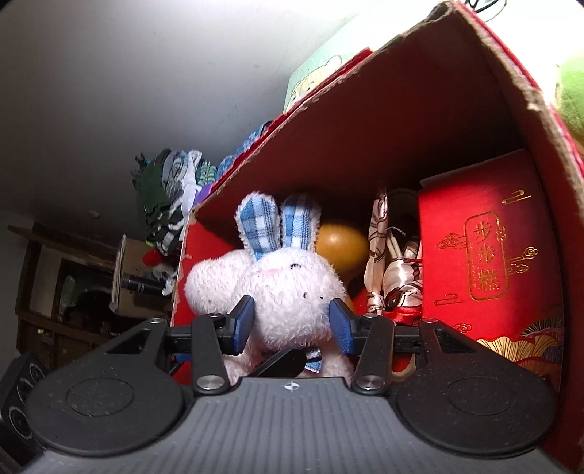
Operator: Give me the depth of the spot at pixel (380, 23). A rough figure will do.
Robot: approximately 31cm
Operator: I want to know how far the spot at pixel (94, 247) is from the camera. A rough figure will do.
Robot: approximately 182cm
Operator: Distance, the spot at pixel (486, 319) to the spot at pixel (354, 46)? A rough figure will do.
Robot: approximately 44cm
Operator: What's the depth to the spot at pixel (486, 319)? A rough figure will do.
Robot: approximately 10cm
